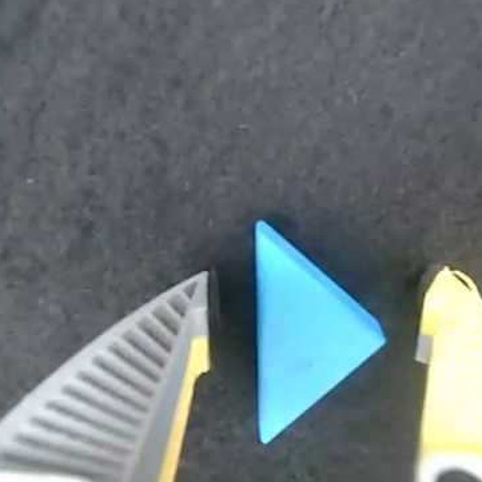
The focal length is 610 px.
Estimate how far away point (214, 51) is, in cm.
9.8
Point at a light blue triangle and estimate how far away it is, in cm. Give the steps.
Position in the image: (303, 333)
Edges: (257, 331), (381, 329)
Size in pixels = sqrt((381 - 257)^2 + (331 - 329)^2) = 124 px
True size ≈ 2.3 cm
Distance = focal length * true size / size in pixels = 610 * 2.3 / 124 = 11.3 cm
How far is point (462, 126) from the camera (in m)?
0.10
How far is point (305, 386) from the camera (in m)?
0.11
